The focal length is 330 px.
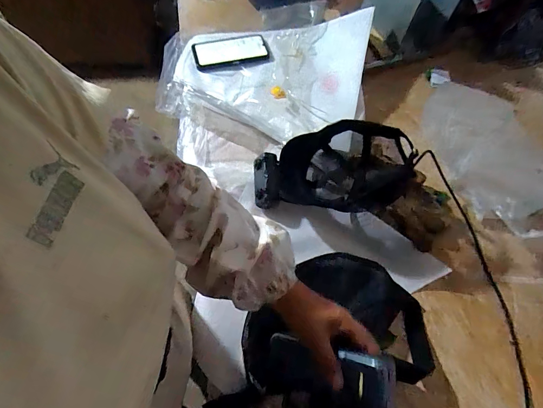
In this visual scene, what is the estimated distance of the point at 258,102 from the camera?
2.176 feet

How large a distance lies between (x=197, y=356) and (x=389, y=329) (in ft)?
1.04

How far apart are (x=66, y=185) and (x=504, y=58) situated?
0.97 metres

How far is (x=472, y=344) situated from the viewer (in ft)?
1.80

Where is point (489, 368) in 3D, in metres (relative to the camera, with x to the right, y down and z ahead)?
(0.355, 0.267, 0.534)

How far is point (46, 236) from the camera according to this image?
0.732 feet

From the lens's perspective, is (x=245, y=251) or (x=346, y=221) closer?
(x=245, y=251)

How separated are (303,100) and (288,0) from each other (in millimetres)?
328

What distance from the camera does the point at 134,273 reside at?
0.941 ft

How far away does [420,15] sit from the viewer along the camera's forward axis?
2.674ft

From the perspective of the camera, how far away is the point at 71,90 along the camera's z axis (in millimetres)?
263

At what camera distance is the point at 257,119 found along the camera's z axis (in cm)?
68.1

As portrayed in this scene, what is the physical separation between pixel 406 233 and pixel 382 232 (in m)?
0.04

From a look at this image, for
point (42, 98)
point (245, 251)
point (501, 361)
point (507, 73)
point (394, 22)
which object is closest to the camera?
point (42, 98)

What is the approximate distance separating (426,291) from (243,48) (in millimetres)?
648

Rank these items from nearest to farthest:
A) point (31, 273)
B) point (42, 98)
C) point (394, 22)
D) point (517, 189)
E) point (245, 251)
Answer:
1. point (31, 273)
2. point (42, 98)
3. point (245, 251)
4. point (517, 189)
5. point (394, 22)

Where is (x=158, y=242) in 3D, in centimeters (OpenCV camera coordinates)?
(-11.0, 3.8, 32.0)

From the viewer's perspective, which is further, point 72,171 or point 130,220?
point 130,220

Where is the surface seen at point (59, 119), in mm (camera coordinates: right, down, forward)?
(-155, -62, 240)

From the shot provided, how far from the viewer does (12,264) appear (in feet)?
0.65

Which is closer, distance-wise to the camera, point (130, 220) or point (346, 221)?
point (130, 220)

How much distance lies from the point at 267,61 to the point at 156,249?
1.946 feet

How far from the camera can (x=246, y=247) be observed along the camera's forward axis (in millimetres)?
370
